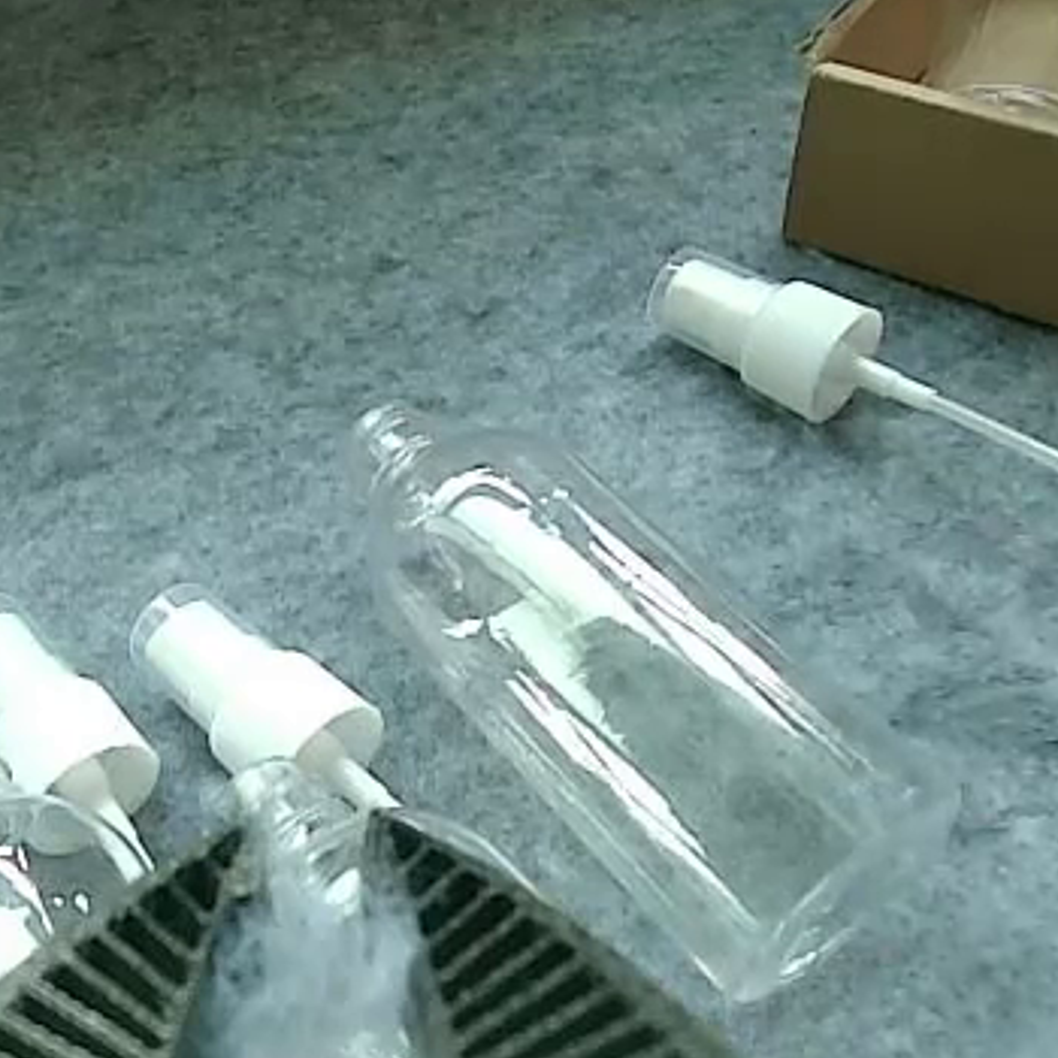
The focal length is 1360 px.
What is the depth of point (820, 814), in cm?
21.2
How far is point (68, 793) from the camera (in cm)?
20.7
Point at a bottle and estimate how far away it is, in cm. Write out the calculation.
Pixel: (751, 805)
Endpoints: (362, 420), (856, 913)
Size in the image = sqrt((856 - 362)**2 + (913 - 420)**2) = 698 px
Actual size ~ 12.1 cm
Distance = focal length * actual size / size in the image = 1360 * 12.1 / 698 = 23.6 cm
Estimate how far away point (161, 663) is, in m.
0.226
